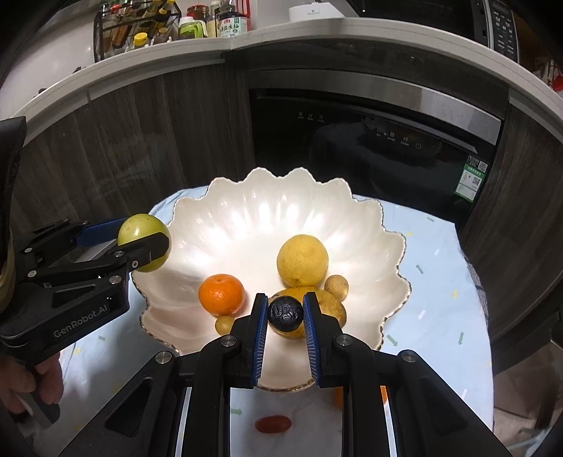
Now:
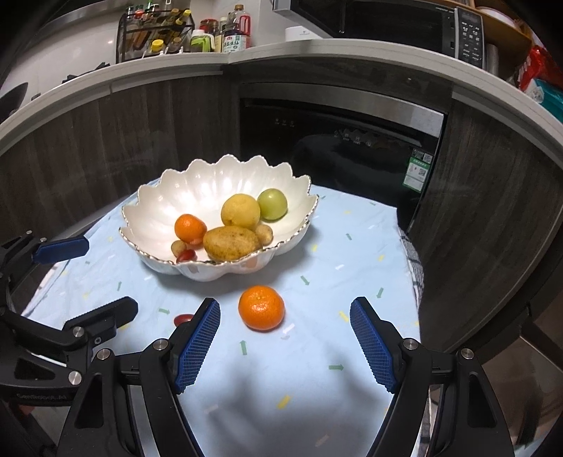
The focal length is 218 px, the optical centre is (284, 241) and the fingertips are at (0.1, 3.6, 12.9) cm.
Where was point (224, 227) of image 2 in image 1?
[294, 294]
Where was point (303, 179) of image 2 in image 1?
[371, 206]
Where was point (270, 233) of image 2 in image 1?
[347, 288]
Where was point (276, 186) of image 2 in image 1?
[329, 209]
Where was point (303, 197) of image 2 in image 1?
[377, 232]
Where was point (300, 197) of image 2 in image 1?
[371, 230]
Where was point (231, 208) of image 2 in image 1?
[296, 264]
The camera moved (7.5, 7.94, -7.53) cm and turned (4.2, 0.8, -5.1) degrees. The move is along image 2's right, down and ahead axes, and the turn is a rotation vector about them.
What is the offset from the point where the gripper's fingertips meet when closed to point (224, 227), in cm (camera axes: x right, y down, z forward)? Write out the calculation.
In image 1: (294, 294)
Lens distortion: small
Corrected for the turn = (294, 294) rotated by (-4.2, -0.8, 5.1) degrees = (286, 312)
Parallax in y = 312 - 227 = 85 px
Pixels from centre = 312 - 241 = 71 px
Depth = (focal length * move down - pixels from centre * move ahead) / parallax = (218 * 7.94 - 71 * (-7.53)) / 85 = (1730.92 - (-534.63)) / 85 = 2265.55 / 85 = 26.7 cm
Right of the camera ~ -7.6 cm
Down from the camera ~ -1.8 cm
Offset = (right, down, depth) - fingertips = (-7.6, -1.8, 26.7) - (0.1, 3.6, 12.9) = (-7.7, -5.4, 13.8) cm
Between the fingers? no
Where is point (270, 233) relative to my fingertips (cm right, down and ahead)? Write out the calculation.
In image 1: (347, 288)
Lens distortion: small
Corrected for the turn = (347, 288) rotated by (-4.2, -0.8, 5.1) degrees = (340, 310)
Parallax in y = 310 - 233 = 77 px
Pixels from centre = 310 - 241 = 69 px
Depth = (focal length * move down - pixels from centre * move ahead) / parallax = (218 * 7.94 - 69 * (-7.53)) / 77 = (1730.92 - (-519.57)) / 77 = 2250.49 / 77 = 29.2 cm
Right of the camera = (x - centre x) * depth / focal length = (270 - 284) * 29.2 / 218 = -1.9 cm
Down from the camera = (y - centre y) * depth / focal length = (233 - 241) * 29.2 / 218 = -1.1 cm
Offset = (right, down, depth) - fingertips = (-1.9, -1.1, 29.2) - (0.1, 3.6, 12.9) = (-2.0, -4.7, 16.3) cm
Between the fingers? no
